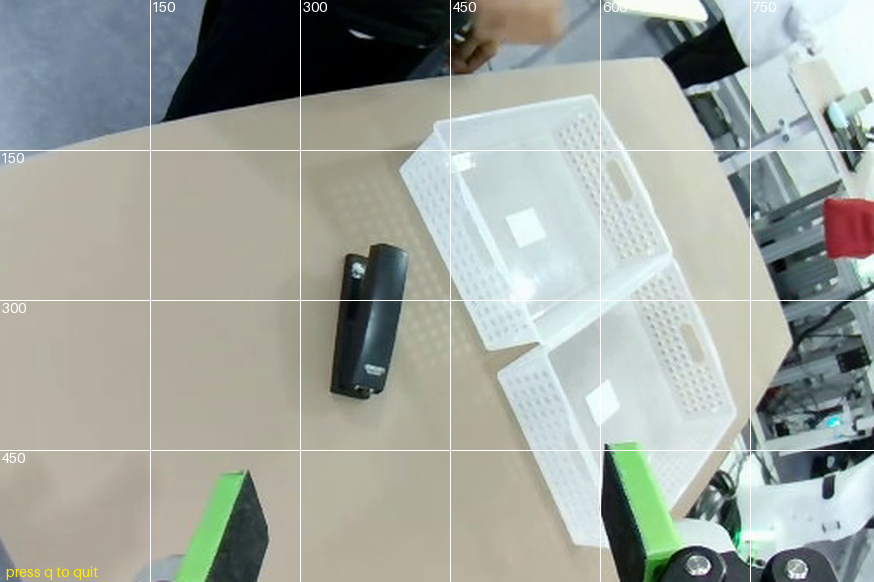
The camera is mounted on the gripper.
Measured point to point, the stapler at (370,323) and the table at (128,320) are 17.4 centimetres apart.
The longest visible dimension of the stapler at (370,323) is 11.6 centimetres.
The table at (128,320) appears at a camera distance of 41.1 centimetres.
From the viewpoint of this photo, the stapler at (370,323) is 46.1 centimetres away.
